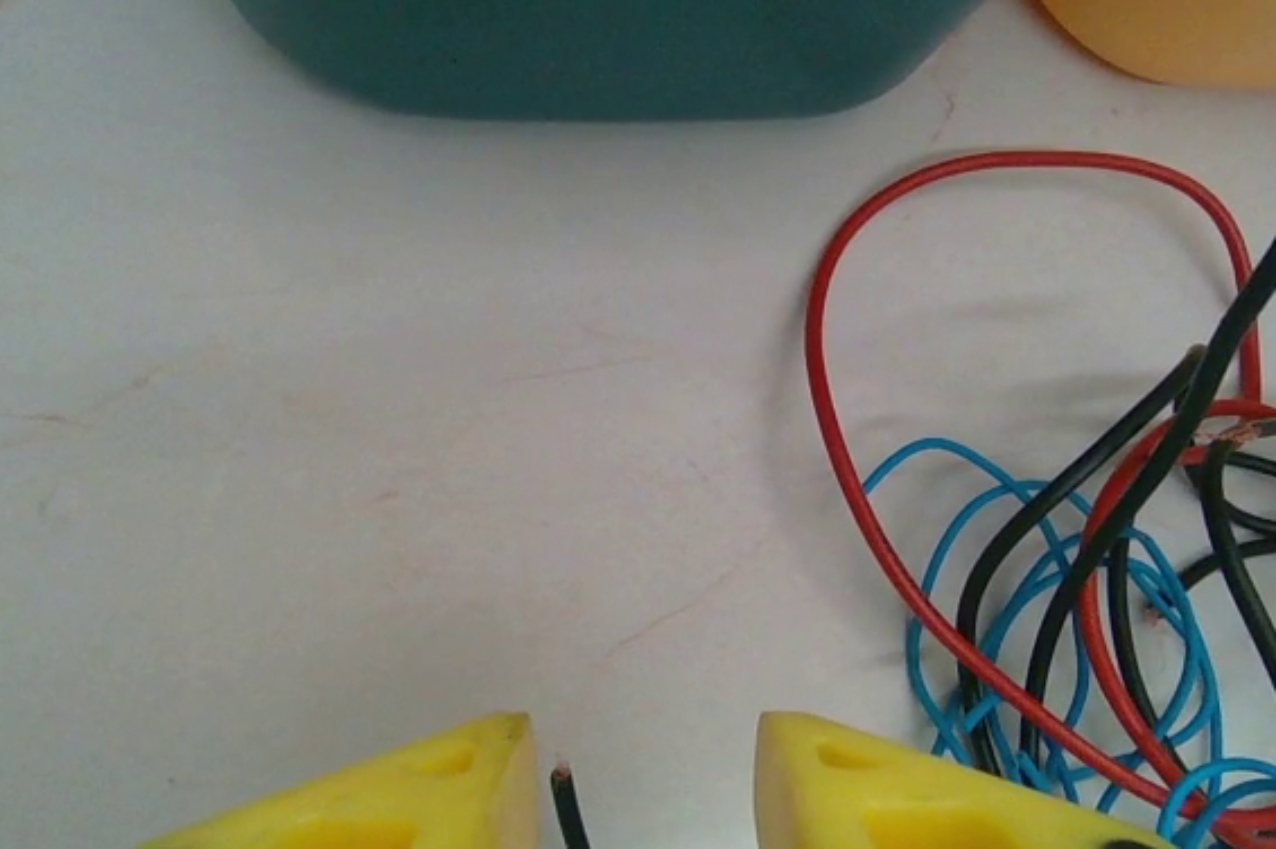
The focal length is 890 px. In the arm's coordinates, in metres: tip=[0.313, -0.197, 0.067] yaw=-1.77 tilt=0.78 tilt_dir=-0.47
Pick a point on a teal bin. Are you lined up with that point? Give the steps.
Teal bin: pixel (631, 23)
Going straight down, the gripper lands at: (564, 740)
Offset right in the image ≈ 0.000 m
Offset up in the image ≈ 0.100 m
Image right, in the arm's axes = (cos(yaw), sin(yaw)) = (cos(-1.77), sin(-1.77)) = (-0.198, -0.980)
Image up, in the arm's axes = (-sin(yaw), cos(yaw)) = (0.980, -0.198)
Move = offset right × image right + offset up × image up = 0.000 × (-0.198, -0.980) + 0.100 × (0.980, -0.198) = (0.098, -0.020) m
Target = tip + move = (0.313, -0.197) + (0.098, -0.020) = (0.411, -0.217) m
Length of the move = √(0.098² + (-0.020)²) = 0.100 m
Lined up (within 0.02 m)? 0.100 ≥ 0.02, so no
